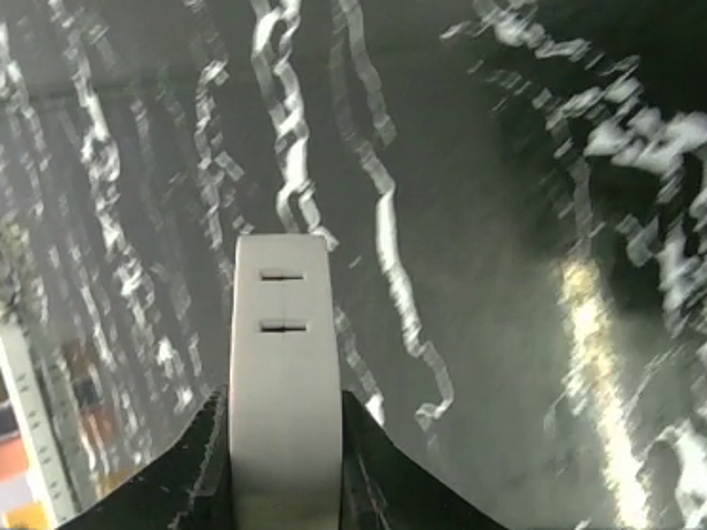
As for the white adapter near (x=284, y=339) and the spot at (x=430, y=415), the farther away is the spot at (x=430, y=415).
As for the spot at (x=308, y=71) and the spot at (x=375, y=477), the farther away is the spot at (x=308, y=71).
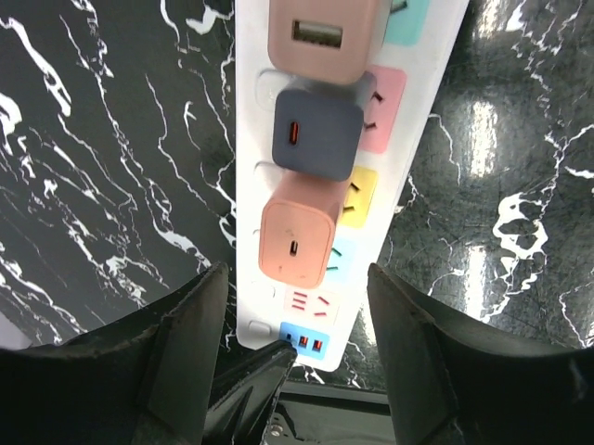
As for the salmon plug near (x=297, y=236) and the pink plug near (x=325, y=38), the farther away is the salmon plug.
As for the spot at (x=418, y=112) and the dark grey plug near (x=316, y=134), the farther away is the spot at (x=418, y=112).
